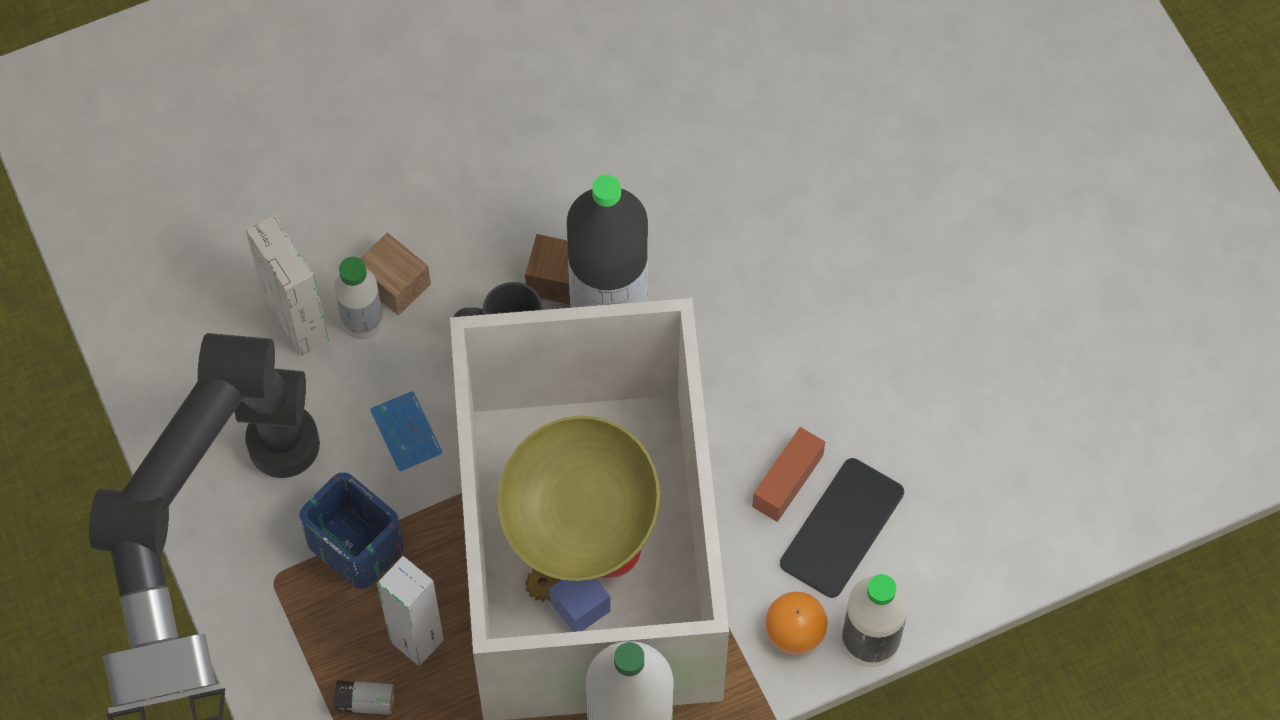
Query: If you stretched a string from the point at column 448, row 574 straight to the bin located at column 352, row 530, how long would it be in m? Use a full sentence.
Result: The real-world distance between the point at column 448, row 574 and the bin located at column 352, row 530 is approximately 0.12m.
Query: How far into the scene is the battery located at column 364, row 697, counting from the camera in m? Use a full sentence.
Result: In this image, the depth of the battery located at column 364, row 697 is roughly 3.07m.
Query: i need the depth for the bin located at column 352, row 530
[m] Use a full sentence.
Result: The z-distance from the camera to the bin located at column 352, row 530 is 3.18m.
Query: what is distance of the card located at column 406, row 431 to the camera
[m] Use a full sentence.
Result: From the lens, the card located at column 406, row 431 is about 3.24m away.
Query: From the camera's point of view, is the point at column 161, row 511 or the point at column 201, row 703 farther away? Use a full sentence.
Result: Of the pair the point at column 201, row 703 and the point at column 161, row 511, the one farther out is the point at column 201, row 703.
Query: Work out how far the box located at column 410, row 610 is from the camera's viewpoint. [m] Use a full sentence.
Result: From the lens, the box located at column 410, row 610 is about 2.97m away.
